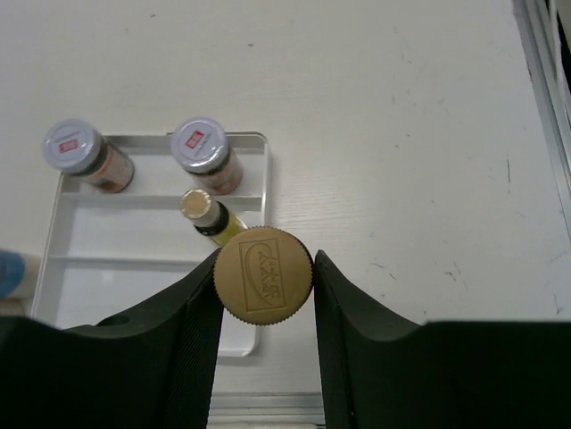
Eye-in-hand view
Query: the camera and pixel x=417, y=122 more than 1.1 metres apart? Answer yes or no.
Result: No.
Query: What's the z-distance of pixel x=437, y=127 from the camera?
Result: 0.468 metres.
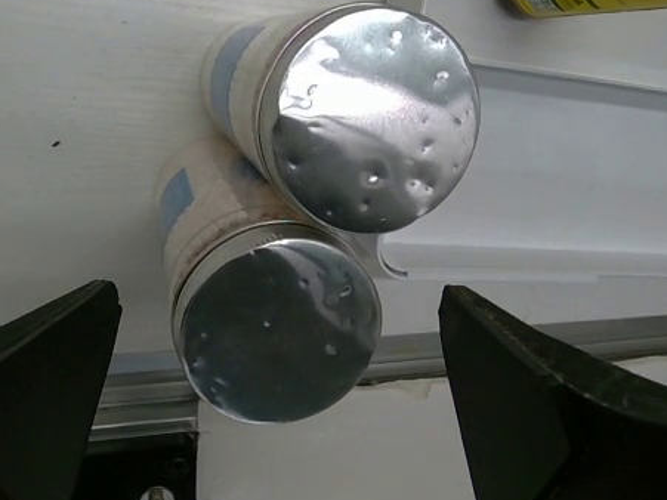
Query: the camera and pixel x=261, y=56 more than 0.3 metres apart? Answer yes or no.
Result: No.
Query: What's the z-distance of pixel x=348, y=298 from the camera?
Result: 0.158 metres.
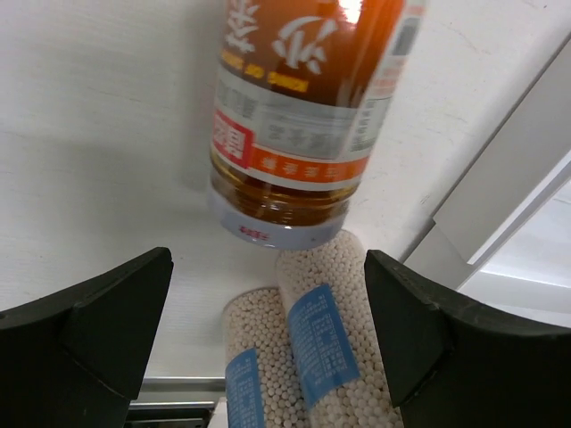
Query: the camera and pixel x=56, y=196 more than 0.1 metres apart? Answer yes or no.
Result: Yes.
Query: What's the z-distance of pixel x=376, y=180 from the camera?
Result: 0.196 metres.
